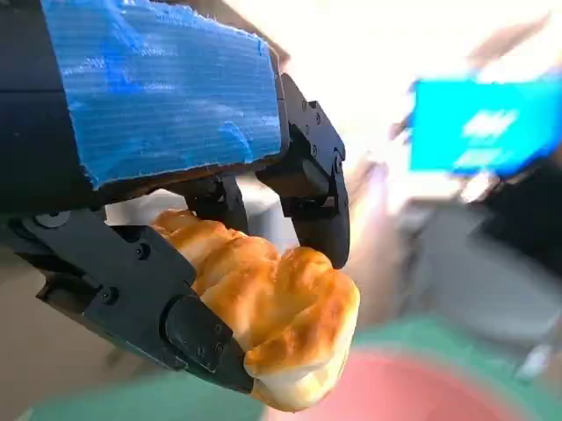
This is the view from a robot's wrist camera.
Query: How far into the scene is the spot at pixel column 457, row 311, counting from the camera?
Result: From where the picture was taken, the spot at pixel column 457, row 311 is about 97.1 centimetres away.
Query: Guess how far the spot at pixel column 214, row 393 is from the lens.
Result: The camera is separated from the spot at pixel column 214, row 393 by 41.5 centimetres.
Query: i need the depth for the spot at pixel column 154, row 346
Result: From the lens, the spot at pixel column 154, row 346 is about 8.4 centimetres away.
